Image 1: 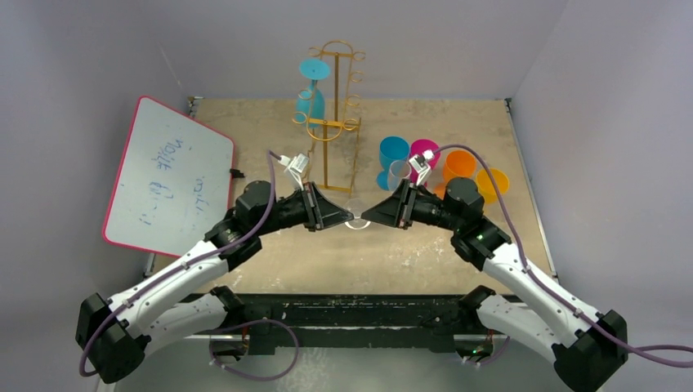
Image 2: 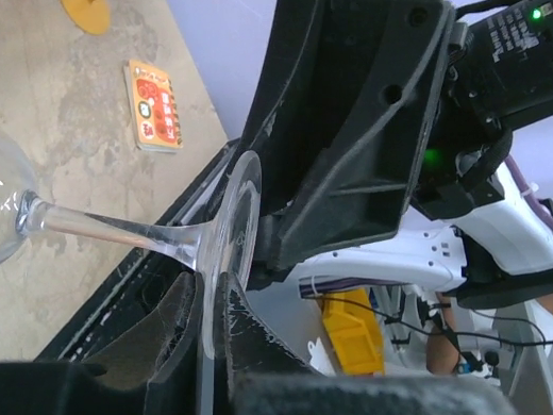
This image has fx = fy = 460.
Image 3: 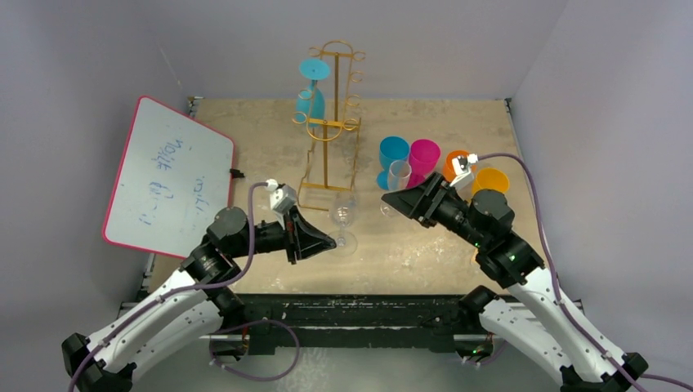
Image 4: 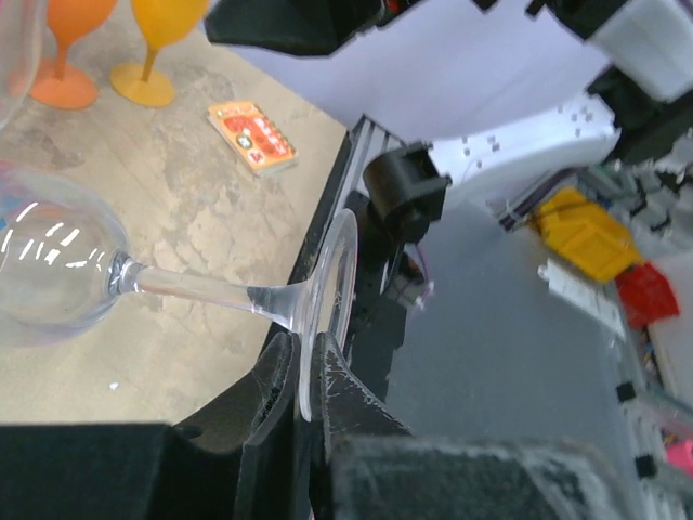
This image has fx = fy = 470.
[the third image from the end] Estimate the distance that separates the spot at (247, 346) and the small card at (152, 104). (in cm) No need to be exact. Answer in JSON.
{"answer_cm": 52}

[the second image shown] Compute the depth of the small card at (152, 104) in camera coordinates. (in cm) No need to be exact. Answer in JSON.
{"answer_cm": 56}

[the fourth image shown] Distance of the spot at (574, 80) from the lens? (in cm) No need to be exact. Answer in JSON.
{"answer_cm": 67}

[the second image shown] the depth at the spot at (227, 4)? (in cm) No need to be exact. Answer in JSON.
{"answer_cm": 67}

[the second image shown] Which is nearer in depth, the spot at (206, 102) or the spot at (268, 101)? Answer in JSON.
{"answer": "spot at (268, 101)"}

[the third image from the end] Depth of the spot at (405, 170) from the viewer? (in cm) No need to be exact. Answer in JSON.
{"answer_cm": 20}

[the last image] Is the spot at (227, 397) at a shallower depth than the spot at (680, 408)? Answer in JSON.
{"answer": true}

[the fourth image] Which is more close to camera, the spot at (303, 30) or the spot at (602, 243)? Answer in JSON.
{"answer": "spot at (303, 30)"}

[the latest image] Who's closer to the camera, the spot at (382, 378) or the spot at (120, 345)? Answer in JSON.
{"answer": "spot at (120, 345)"}

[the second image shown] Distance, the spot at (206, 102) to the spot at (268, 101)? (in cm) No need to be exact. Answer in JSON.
{"answer_cm": 53}

